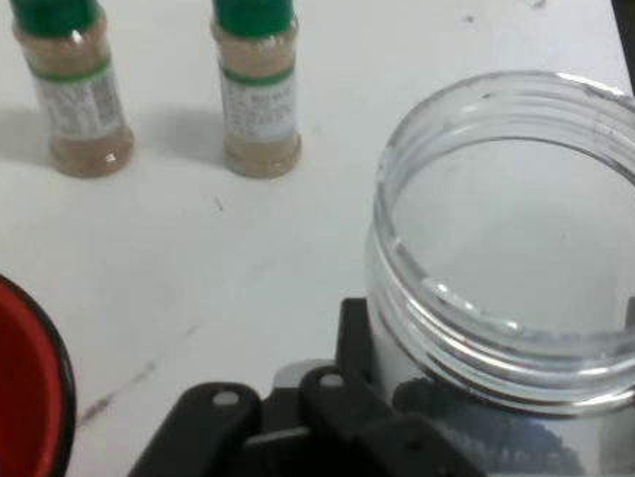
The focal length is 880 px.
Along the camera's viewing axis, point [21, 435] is 30.0 cm out.
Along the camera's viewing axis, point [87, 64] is 37.4 cm out.
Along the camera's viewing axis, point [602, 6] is 51.7 cm out.
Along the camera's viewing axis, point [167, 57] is 47.7 cm out.
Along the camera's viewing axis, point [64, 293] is 37.3 cm out.
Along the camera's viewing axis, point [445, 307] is 14.6 cm out.
